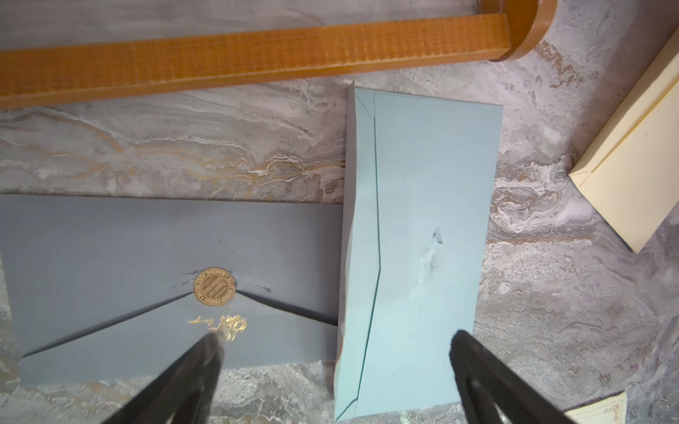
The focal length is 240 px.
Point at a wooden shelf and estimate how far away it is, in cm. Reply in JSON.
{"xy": [257, 59], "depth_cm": 11.4}
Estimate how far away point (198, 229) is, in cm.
14.7
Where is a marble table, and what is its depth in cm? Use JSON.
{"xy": [551, 294], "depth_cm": 20.3}
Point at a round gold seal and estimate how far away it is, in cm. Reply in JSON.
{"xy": [215, 286], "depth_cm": 15.4}
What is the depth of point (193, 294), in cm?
15.3
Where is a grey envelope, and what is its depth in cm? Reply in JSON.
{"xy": [147, 257], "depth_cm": 14.5}
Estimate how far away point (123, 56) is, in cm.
10.6
